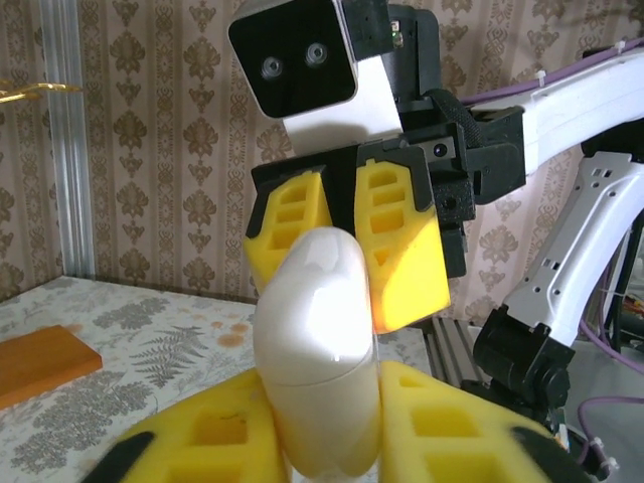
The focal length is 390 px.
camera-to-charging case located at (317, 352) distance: 6.1 centimeters
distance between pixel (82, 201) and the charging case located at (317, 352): 87.1 centimeters
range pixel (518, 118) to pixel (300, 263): 25.9 centimeters
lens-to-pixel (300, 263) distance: 7.3 centimeters
